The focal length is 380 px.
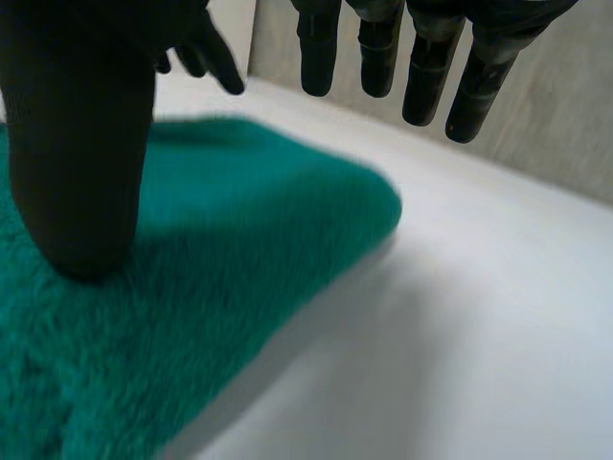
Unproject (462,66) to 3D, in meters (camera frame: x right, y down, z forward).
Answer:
(0.244, -0.246, 0.575)

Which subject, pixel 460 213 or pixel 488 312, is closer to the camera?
pixel 488 312

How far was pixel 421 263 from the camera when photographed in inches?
11.25

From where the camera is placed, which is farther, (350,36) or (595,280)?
(350,36)

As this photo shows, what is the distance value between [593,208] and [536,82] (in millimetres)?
186

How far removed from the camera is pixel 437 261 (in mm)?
290

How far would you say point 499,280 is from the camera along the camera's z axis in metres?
0.283

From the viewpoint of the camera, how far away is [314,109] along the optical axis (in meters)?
0.673

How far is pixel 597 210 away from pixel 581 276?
0.221 meters

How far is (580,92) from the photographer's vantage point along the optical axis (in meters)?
0.487

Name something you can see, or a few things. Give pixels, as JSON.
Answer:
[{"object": "towel", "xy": [192, 288]}]

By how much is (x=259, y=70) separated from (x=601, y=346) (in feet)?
2.658

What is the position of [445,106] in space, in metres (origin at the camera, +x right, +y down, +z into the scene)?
(0.229, -0.193, 0.604)

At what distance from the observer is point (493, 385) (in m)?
0.210

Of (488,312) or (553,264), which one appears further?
(553,264)

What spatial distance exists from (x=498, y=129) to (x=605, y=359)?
41.1 cm

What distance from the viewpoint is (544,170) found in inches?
21.03

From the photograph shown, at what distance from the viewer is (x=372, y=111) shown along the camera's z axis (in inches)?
27.33
